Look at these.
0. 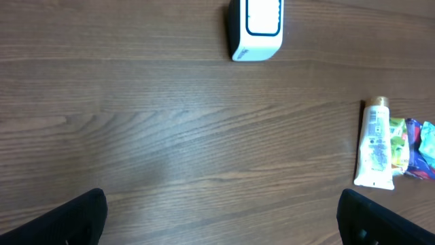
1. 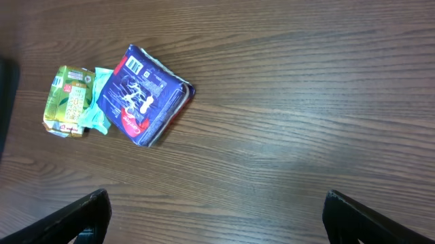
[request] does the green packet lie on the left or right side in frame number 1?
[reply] left
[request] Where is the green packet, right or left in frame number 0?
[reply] right
